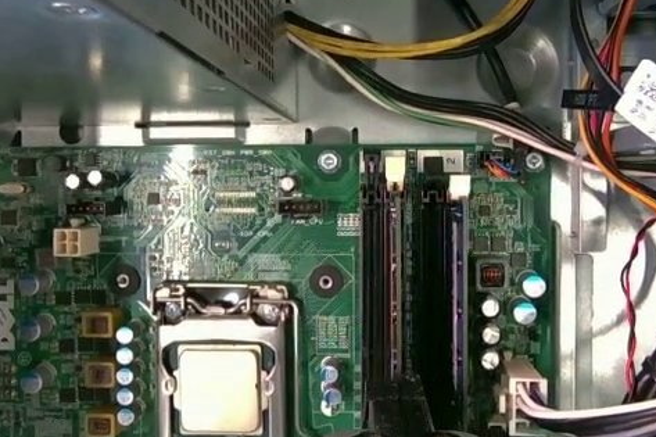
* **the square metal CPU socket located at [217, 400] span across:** 3.0 cm.
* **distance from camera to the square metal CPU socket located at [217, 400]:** 19.3 cm.
